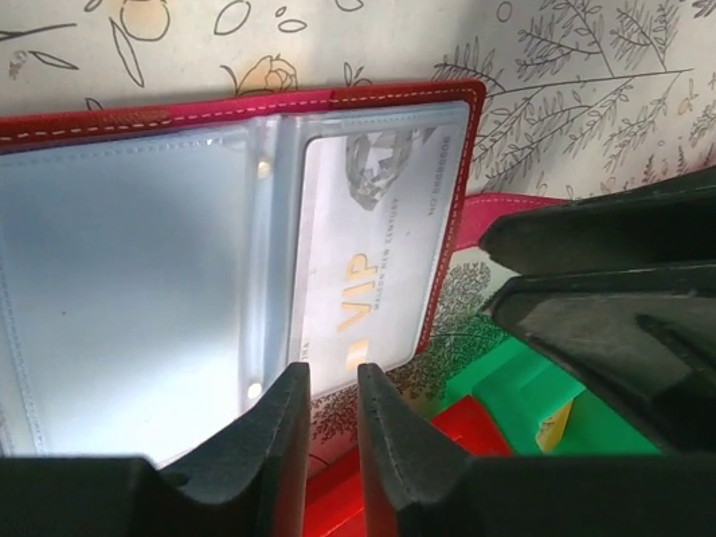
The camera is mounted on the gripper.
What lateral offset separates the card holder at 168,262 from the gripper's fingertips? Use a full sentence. The lateral shift required before the jaws line up with the card holder at 168,262 is 3.8 cm left.
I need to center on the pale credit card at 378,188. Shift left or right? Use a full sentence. For alignment with the pale credit card at 378,188, the direction of travel is right.
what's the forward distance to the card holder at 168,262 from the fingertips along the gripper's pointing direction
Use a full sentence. Along the tool axis, the card holder at 168,262 sits beyond the tool tip by 0.9 cm.
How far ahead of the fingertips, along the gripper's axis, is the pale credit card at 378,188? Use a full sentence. In the pointing direction, the distance still to close between the jaws and the pale credit card at 378,188 is 4.4 cm.
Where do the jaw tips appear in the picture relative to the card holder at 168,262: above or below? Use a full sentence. In the picture, the jaw tips are below the card holder at 168,262.
